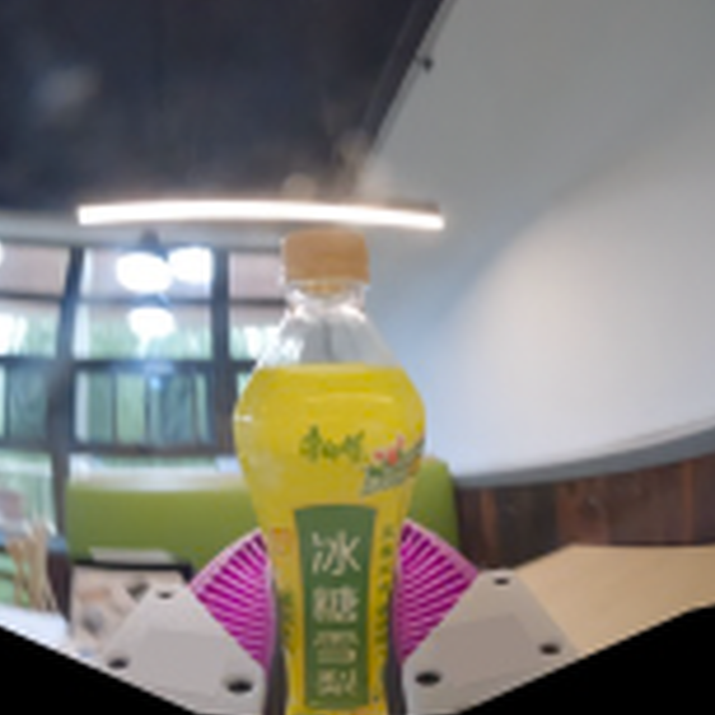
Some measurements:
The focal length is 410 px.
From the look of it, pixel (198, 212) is 1.17 metres from the camera.
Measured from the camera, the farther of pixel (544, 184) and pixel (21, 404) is pixel (21, 404).
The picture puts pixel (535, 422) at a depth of 1.24 metres.
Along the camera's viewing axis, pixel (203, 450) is 2.85 metres out.
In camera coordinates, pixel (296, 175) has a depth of 2.77 metres.
